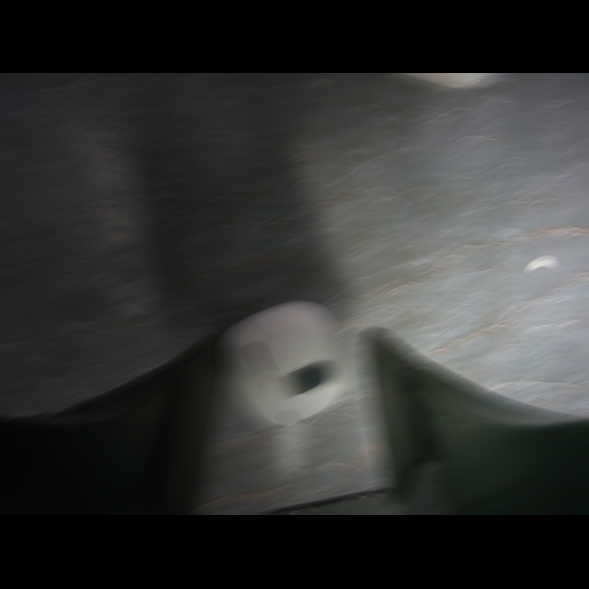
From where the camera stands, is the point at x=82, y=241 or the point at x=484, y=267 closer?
point at x=82, y=241
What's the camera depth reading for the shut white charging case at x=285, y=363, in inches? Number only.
5.1
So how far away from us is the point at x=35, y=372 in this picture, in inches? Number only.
5.5
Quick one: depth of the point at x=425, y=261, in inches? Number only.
6.2
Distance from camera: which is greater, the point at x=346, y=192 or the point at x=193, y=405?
point at x=346, y=192
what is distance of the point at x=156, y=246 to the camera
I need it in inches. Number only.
5.1
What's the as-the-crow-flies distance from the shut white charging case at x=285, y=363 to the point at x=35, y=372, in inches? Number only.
3.9
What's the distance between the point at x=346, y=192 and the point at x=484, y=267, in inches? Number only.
3.1
